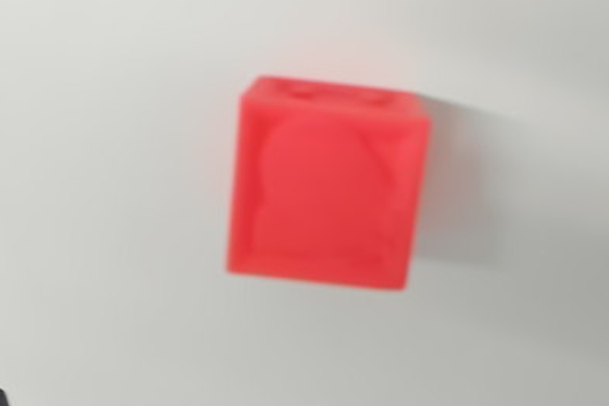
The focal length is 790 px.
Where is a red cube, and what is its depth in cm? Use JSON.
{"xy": [330, 165], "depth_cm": 22.5}
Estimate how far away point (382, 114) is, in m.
0.22
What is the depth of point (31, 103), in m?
0.27
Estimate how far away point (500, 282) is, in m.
0.29
